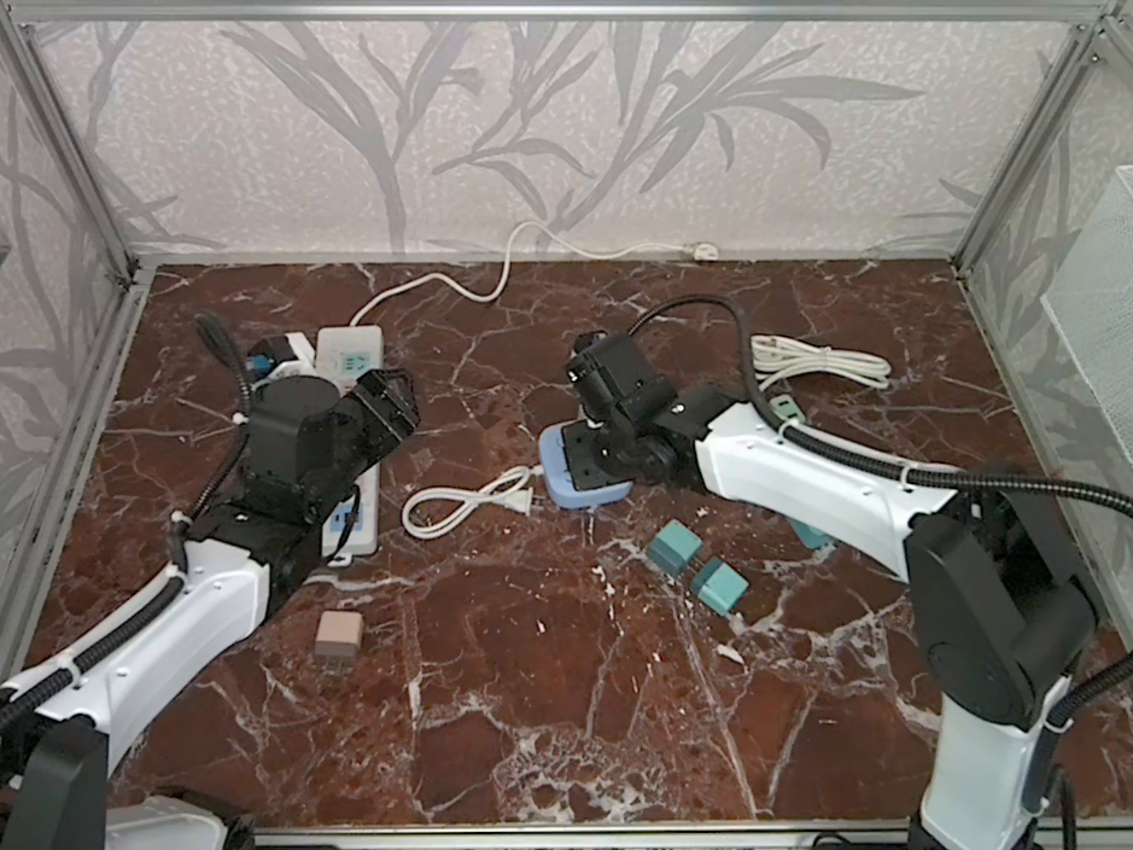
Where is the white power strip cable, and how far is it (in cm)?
(702, 252), 125.9 cm
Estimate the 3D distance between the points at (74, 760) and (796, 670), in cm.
69.2
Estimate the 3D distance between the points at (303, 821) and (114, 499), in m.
0.423
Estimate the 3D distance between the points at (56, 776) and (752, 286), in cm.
102.0
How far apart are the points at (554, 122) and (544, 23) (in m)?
0.142
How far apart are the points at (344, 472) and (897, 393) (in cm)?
72.7
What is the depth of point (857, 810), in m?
0.803
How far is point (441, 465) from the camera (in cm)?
103.9
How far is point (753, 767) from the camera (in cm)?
82.6
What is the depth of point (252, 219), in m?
1.237
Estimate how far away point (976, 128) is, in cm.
113.3
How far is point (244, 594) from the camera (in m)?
0.593
